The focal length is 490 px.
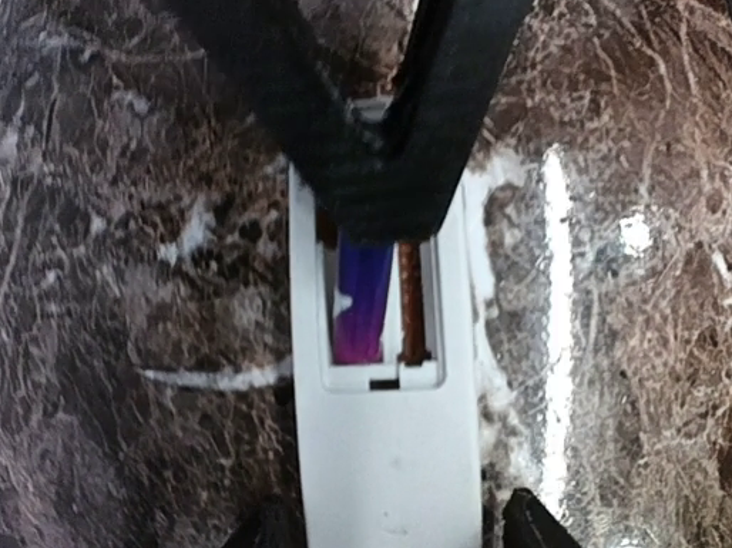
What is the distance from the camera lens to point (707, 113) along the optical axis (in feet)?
0.38

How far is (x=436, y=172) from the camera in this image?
70mm

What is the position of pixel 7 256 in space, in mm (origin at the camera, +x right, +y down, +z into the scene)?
(-109, -4, 121)

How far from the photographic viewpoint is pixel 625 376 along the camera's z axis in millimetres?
108

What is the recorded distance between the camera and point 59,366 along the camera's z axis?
11.5cm

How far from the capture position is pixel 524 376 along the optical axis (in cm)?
11.0

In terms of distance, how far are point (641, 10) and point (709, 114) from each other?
0.132 ft

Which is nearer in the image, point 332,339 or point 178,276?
point 332,339

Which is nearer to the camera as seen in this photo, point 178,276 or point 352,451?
point 352,451

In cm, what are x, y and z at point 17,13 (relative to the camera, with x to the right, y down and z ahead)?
(-13.6, -9.8, 13.7)

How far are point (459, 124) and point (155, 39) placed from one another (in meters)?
0.11

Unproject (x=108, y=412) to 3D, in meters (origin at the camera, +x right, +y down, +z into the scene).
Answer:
(-0.067, 0.036, 0.113)

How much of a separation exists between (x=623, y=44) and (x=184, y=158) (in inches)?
5.17

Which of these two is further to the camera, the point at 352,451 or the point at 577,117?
the point at 577,117

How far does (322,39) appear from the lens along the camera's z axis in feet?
0.41

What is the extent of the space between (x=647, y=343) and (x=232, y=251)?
107 millimetres

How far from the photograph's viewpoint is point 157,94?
4.95 inches

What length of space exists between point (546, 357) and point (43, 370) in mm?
134

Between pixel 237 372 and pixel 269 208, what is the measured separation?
4.1 centimetres

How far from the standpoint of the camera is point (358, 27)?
4.95 inches

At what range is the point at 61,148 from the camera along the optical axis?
4.93 inches
